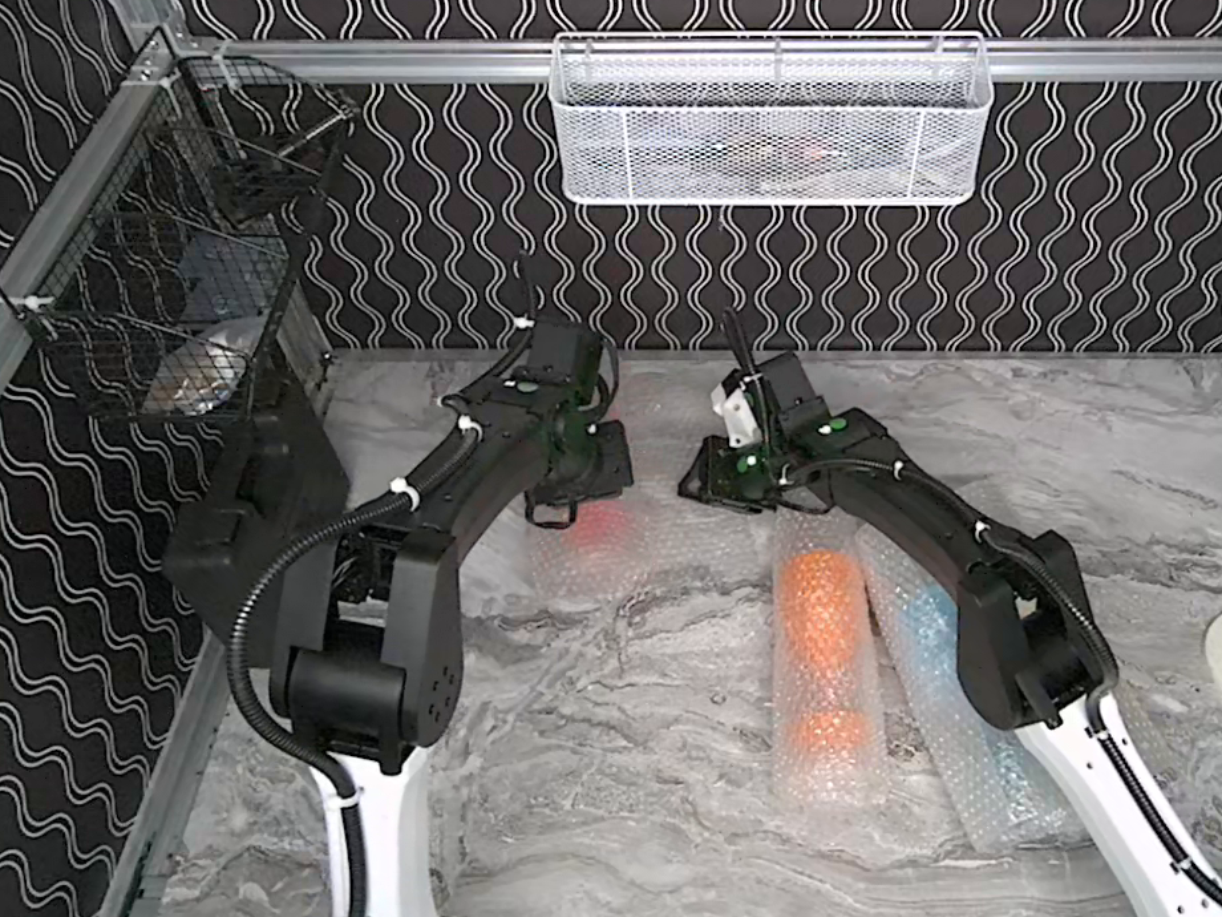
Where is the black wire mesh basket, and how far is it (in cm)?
(162, 274), 94.6 cm
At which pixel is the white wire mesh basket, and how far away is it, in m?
(769, 105), 0.605 m
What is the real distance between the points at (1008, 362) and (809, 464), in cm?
50.4
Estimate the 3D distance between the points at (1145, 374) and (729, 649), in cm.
63.6
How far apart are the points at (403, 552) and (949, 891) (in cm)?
56.6
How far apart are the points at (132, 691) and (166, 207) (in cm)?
46.2
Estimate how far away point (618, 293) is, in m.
1.21
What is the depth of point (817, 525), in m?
0.97
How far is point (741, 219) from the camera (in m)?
1.13
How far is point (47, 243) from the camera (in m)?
0.76
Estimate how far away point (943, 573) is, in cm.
73.6
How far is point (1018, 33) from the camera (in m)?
0.96
